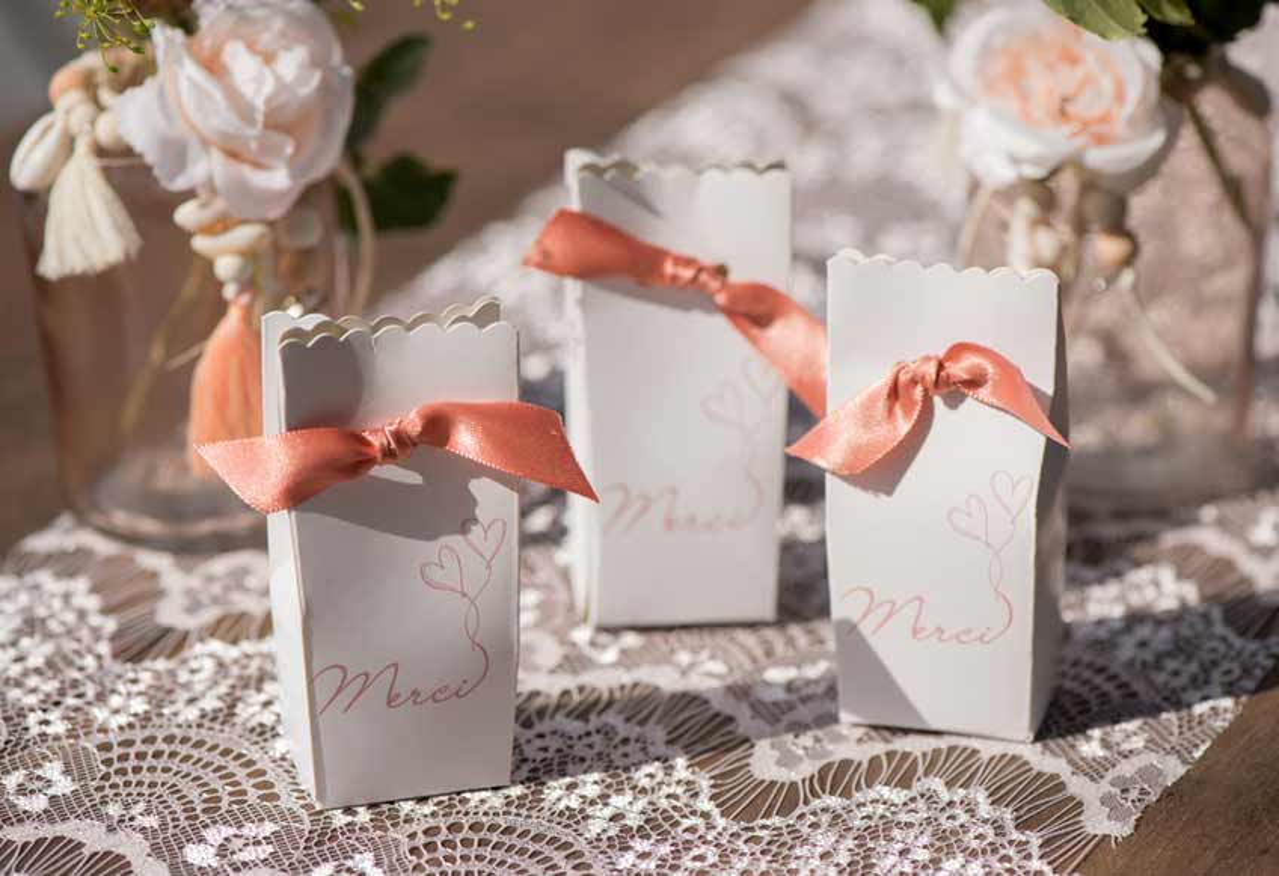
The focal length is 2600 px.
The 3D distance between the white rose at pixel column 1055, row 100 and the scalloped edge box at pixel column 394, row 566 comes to 20.7 cm.
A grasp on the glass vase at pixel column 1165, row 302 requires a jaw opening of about 8.3 cm.
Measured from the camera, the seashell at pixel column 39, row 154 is 65.0 cm away.
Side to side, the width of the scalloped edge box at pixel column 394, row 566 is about 5.4 cm.
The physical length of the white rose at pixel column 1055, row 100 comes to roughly 5.8 cm.
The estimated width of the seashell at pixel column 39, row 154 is 1.2 cm.
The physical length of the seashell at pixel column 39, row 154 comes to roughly 2.0 cm.
